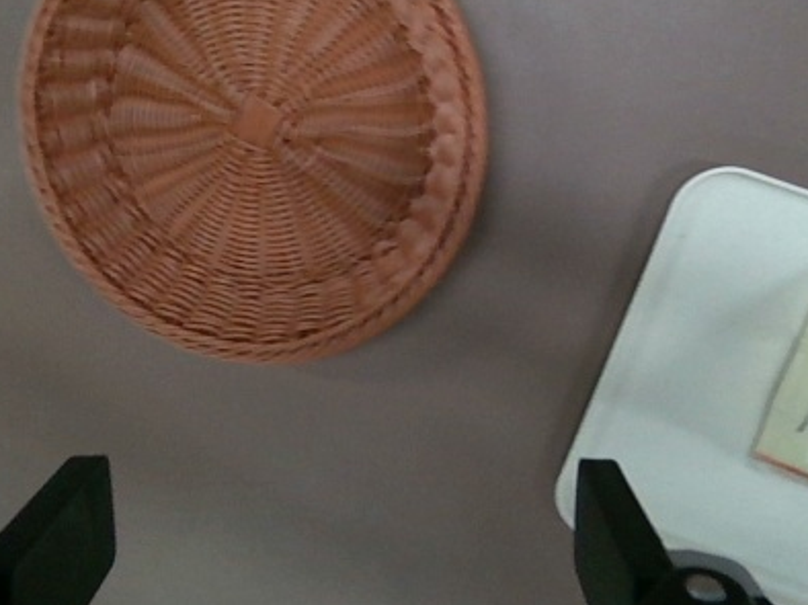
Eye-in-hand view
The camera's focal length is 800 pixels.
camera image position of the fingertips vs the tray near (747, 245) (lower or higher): lower
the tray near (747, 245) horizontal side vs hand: right
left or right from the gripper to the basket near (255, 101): left
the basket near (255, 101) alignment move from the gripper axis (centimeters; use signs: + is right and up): -8.4, 6.7
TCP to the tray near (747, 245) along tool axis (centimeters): 32.4
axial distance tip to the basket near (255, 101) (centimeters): 35.8
